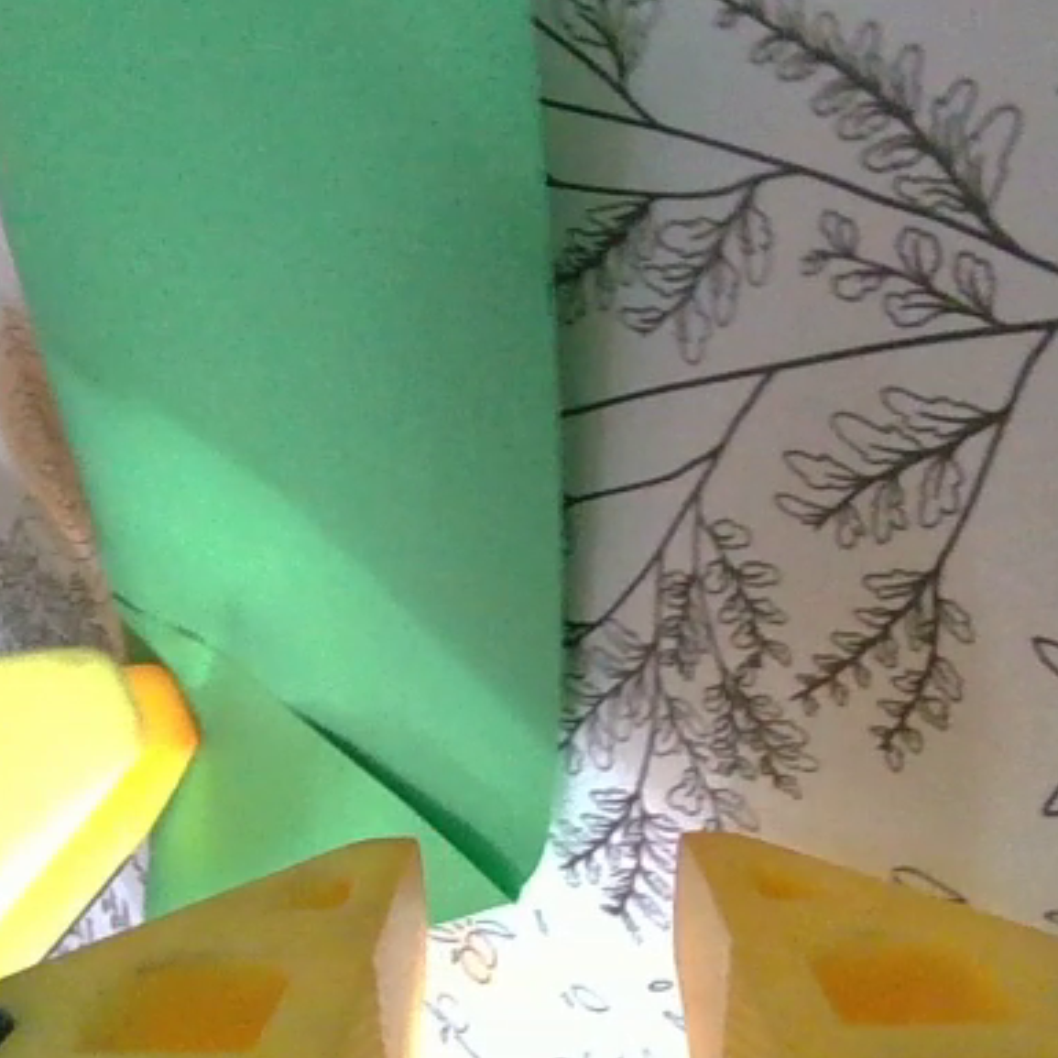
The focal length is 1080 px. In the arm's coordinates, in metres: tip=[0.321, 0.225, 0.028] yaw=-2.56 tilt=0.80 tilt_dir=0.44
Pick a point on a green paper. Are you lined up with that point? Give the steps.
Green paper: at (256, 234)
Going straight down, the gripper lands at: (656, 815)
Gap right in the picture ≈ -0.047 m
Gap up in the picture ≈ 0.052 m
Picture right, in the arm's axes = (cos(yaw), sin(yaw)) = (cos(-2.56), sin(-2.56)) = (-0.836, -0.549)
Picture up, in the arm's axes = (-sin(yaw), cos(yaw)) = (0.549, -0.836)
Move = gap right × picture right + gap up × picture up = -0.047 × (-0.836, -0.549) + 0.052 × (0.549, -0.836) = (0.068, -0.018) m
Target = tip + move = (0.321, 0.225) + (0.068, -0.018) = (0.389, 0.207) m
Length of the move = √(0.068² + (-0.018)²) = 0.070 m
Lined up (within 0.02 m)? 0.070 ≥ 0.02, so no
